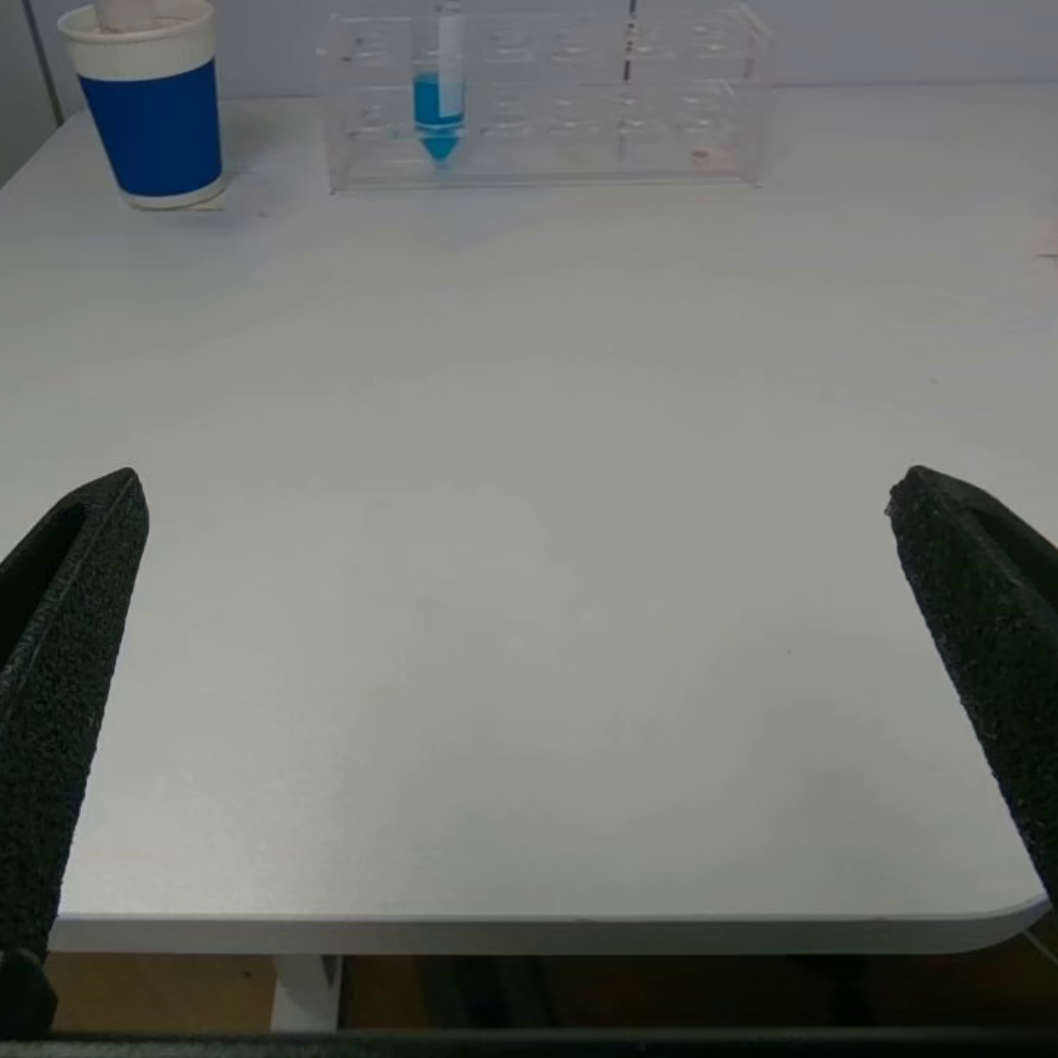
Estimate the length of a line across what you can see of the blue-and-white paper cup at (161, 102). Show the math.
Physical span ≈ 6.6 cm
Edge pixels: (87, 107), (216, 99)
Span in pixels = sqrt((216 - 87)^2 + (107 - 99)^2) = 129 px
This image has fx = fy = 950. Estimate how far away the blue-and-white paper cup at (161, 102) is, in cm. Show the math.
Depth = focal length * physical span / span in pixels = 950 * 6.6 / 129 = 48.6 cm
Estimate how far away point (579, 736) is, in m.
0.249
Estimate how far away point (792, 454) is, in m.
0.335
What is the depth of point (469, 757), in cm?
24.6
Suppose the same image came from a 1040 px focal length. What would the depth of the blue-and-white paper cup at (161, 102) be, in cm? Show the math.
Depth = focal length * physical span / span in pixels = 1040 * 6.6 / 129 = 53.2 cm
